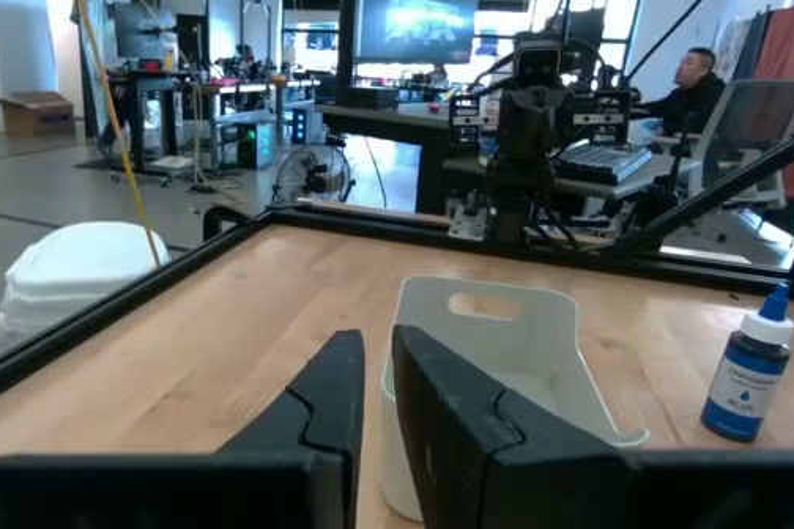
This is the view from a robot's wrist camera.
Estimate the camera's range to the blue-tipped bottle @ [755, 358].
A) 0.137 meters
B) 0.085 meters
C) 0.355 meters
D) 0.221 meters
C
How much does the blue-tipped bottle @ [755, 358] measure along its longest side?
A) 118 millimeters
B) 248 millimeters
A
